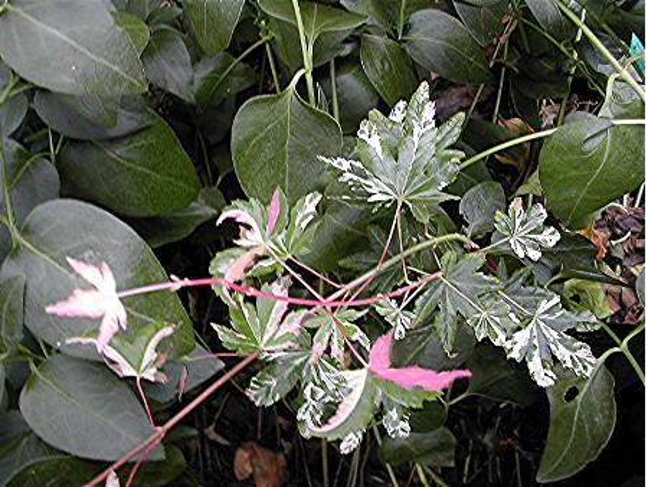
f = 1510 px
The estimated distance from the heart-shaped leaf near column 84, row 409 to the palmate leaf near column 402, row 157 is 18.3 centimeters.
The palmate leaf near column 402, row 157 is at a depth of 60.5 centimeters.
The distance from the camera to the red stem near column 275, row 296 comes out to 55.0 centimeters.
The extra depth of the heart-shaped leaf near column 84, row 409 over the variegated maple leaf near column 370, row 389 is 11.9 centimeters.
